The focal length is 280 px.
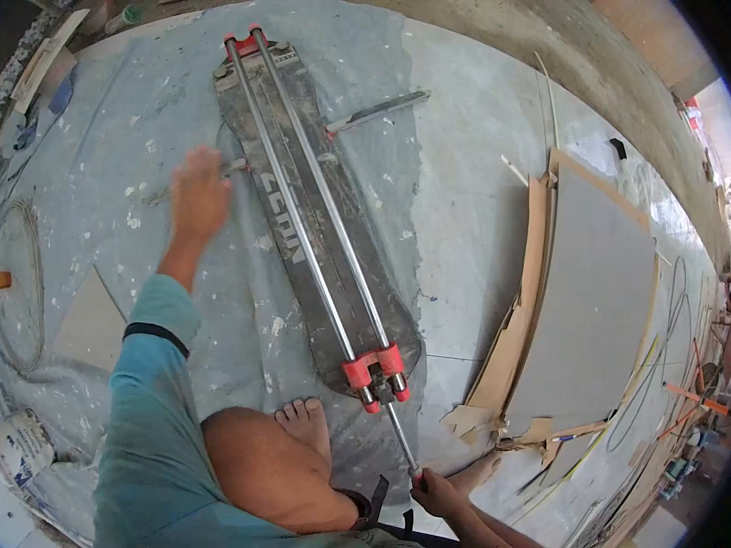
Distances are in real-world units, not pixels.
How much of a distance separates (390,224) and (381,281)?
10.8 centimetres

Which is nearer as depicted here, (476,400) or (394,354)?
(394,354)

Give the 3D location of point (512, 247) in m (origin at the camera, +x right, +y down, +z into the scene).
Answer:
(0.314, -0.056, 0.540)

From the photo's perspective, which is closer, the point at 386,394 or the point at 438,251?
the point at 386,394

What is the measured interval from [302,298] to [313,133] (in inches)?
11.62

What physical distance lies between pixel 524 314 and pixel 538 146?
1.299 feet

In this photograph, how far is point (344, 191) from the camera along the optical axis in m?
0.462

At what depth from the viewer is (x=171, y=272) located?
1.066 feet

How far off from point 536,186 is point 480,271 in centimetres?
24.5

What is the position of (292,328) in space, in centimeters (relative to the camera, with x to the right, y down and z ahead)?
(-12.9, 9.8, 48.7)

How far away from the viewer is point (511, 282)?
0.546m

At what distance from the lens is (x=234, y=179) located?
45.5 centimetres

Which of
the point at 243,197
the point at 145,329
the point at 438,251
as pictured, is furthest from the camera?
the point at 438,251

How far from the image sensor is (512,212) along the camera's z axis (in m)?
0.538

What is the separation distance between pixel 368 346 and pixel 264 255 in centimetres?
24.2

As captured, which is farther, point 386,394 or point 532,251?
point 532,251

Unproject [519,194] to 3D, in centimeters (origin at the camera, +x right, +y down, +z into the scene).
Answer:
(34.5, -17.3, 53.8)

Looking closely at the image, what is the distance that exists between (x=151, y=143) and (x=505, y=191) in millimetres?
777

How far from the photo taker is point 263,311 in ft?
1.503

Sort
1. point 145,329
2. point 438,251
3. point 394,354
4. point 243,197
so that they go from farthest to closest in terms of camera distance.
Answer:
point 438,251, point 243,197, point 394,354, point 145,329

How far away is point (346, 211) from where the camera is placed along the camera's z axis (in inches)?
18.28

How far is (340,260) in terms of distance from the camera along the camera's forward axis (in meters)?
0.468

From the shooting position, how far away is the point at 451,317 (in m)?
0.529
